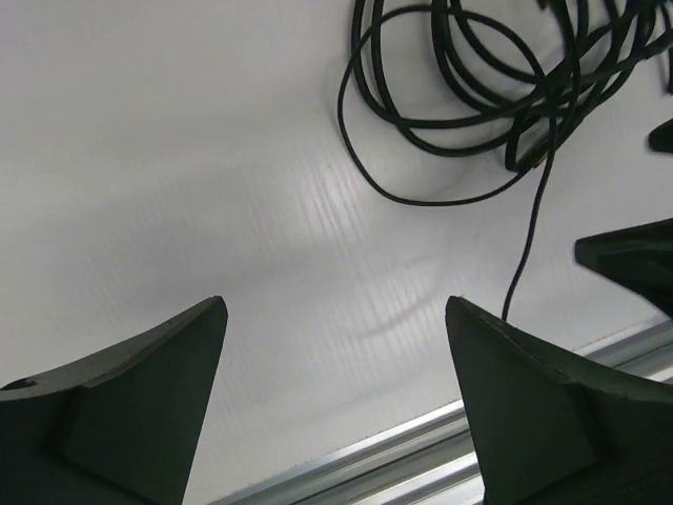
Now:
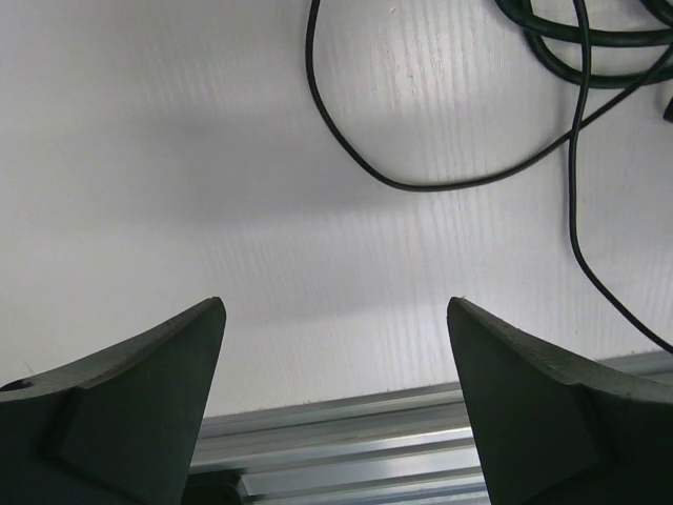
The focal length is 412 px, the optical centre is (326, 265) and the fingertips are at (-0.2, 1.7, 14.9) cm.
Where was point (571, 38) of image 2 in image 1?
[430, 126]
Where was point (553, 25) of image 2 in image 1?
[416, 121]
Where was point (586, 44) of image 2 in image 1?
[439, 129]
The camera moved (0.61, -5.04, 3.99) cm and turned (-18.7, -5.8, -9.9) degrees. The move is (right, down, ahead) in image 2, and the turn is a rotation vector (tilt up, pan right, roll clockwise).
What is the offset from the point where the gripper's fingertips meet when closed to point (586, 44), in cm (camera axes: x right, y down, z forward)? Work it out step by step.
Same point in image 1: (439, 129)
Lens distortion: too large to triangulate
Estimated depth: about 15.4 cm
Right of the camera: about 10.2 cm
Down from the camera: about -8.6 cm
Offset = (right, down, depth) - fingertips = (10.2, -8.6, 15.4) - (-0.2, 1.7, 14.9) = (10.4, -10.3, 0.5) cm
Between the fingers? no
